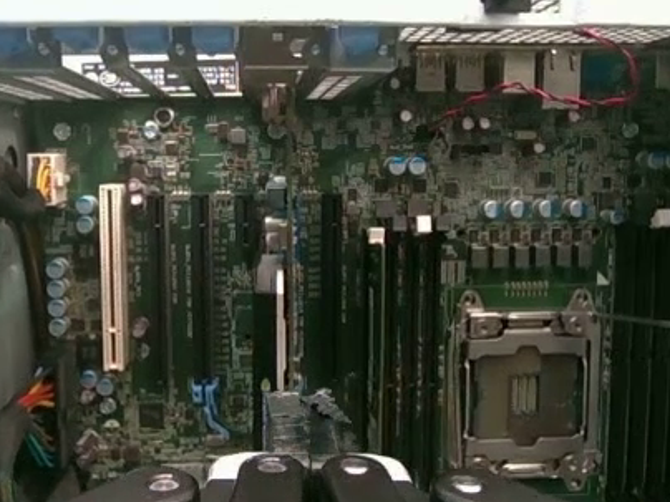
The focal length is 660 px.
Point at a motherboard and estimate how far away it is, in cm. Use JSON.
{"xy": [392, 249], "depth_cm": 30.9}
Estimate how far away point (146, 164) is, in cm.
30.8
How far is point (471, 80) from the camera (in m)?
0.294
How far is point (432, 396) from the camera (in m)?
0.317
